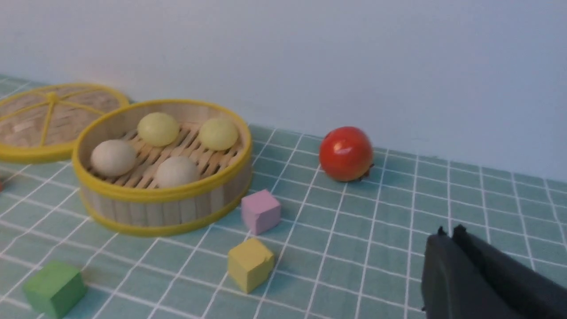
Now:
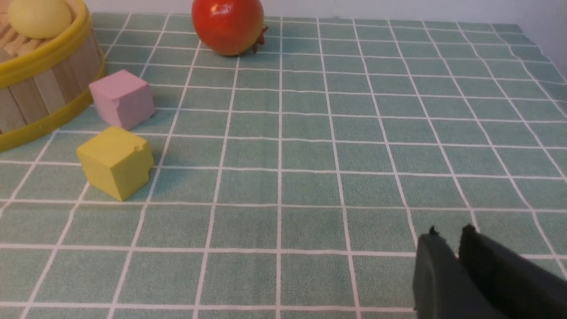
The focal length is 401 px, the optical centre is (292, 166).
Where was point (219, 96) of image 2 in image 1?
[326, 216]
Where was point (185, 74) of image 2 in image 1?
[305, 191]
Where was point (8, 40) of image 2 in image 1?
[194, 148]
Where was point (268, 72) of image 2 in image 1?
[367, 201]
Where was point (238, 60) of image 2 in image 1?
[346, 185]
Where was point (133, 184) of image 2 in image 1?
[257, 282]
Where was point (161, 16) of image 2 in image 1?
[296, 135]
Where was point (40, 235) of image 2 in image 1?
[194, 306]
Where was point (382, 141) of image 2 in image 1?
hidden
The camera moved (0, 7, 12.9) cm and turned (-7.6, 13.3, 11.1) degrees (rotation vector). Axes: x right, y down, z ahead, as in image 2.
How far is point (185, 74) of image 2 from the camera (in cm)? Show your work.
Same point in image 1: (305, 191)
Lens distortion: small
Corrected for the turn = (305, 191) rotated by (7.6, -13.3, -11.1) degrees = (211, 144)
Shift in y = 144 - 74 = 70 px
Pixels from centre = 144 - 166 = -22 px
Depth = (focal length * move down - pixels from centre * move ahead) / shift = (401 * 7 - (-22) * 12.9) / 70 = (2807 - (-283.8)) / 70 = 3090.8 / 70 = 44.2 cm
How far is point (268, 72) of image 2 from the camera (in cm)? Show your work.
Same point in image 1: (367, 201)
Lens distortion: small
Corrected for the turn = (367, 201) rotated by (7.6, -13.3, -11.1) degrees = (274, 142)
Shift in y = 142 - 72 = 70 px
Pixels from centre = 142 - 166 = -24 px
Depth = (focal length * move down - pixels from centre * move ahead) / shift = (401 * 7 - (-24) * 12.9) / 70 = (2807 - (-309.6)) / 70 = 3116.6 / 70 = 44.5 cm
